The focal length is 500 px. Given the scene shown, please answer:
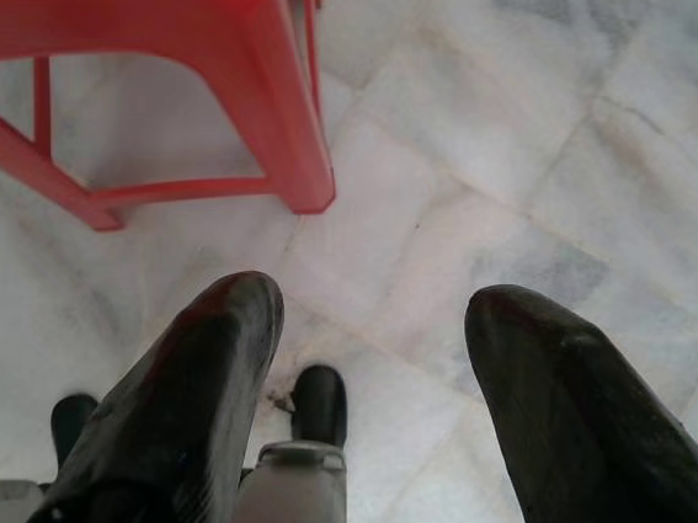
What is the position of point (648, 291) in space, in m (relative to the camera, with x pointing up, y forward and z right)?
(-0.041, 0.680, 0.406)

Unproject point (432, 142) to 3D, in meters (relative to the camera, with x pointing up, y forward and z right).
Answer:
(0.163, 0.681, 0.113)

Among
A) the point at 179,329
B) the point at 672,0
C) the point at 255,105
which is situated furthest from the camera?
the point at 672,0

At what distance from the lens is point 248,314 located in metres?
0.080

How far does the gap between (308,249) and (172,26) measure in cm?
42.6

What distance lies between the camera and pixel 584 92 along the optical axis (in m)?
0.700

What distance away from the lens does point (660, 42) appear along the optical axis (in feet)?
2.335

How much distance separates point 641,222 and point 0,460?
921 mm

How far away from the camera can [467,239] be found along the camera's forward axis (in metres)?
0.671

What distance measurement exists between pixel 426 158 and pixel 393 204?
80mm

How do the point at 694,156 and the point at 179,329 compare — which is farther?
the point at 694,156

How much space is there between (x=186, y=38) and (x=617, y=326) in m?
0.645

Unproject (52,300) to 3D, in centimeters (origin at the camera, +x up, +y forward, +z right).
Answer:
(-5.3, 64.5, -40.1)

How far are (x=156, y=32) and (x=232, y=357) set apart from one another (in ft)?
0.785

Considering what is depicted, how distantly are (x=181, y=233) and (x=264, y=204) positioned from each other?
11.8 cm

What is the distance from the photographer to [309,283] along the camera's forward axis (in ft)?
2.156

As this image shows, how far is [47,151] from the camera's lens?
44.8 cm

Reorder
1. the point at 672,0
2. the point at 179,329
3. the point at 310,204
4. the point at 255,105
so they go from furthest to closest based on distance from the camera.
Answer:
the point at 672,0
the point at 310,204
the point at 255,105
the point at 179,329

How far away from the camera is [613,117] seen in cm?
69.9

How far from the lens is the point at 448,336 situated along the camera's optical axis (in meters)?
0.658

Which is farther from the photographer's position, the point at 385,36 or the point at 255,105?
the point at 385,36

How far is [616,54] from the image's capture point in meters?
0.707
